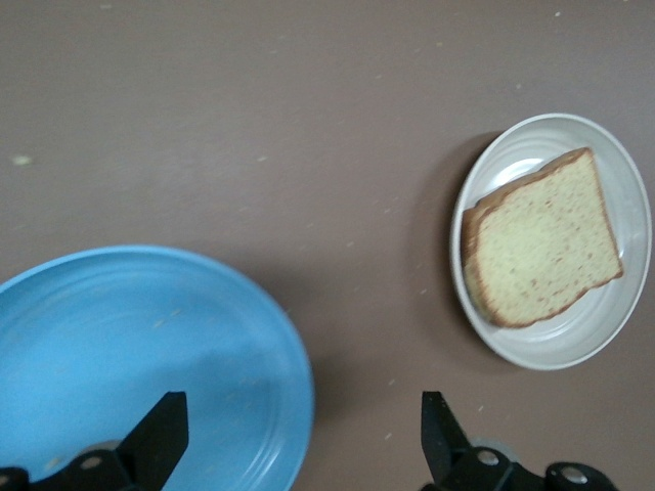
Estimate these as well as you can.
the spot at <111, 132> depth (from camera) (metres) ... 0.226
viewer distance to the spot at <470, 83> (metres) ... 0.299
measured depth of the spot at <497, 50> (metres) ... 0.305
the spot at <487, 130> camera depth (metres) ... 0.306
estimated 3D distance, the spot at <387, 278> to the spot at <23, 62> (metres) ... 0.250
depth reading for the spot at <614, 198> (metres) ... 0.332
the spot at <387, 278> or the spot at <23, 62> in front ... spot at <23, 62>
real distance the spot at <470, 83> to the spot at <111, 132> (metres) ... 0.250
